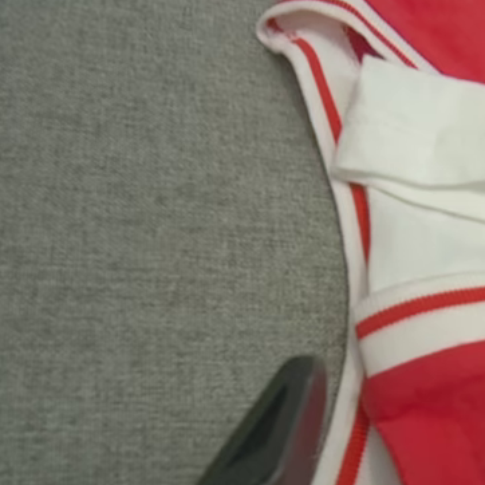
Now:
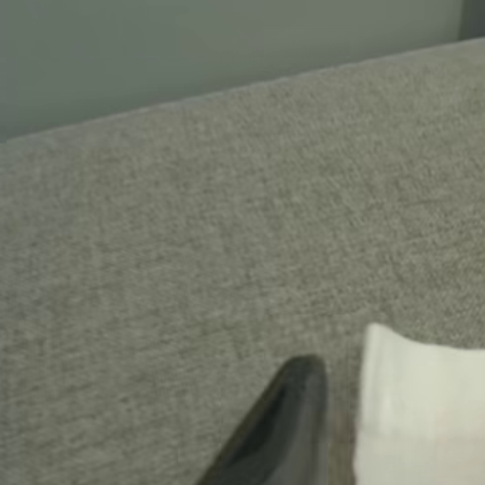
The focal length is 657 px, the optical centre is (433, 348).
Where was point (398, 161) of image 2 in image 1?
out of view
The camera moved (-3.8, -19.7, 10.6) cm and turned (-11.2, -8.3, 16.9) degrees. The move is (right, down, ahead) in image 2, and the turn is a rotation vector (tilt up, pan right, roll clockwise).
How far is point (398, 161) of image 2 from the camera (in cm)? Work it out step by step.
Match in image 1: out of view, so can't triangulate
Estimated depth ≈ 12.3 cm
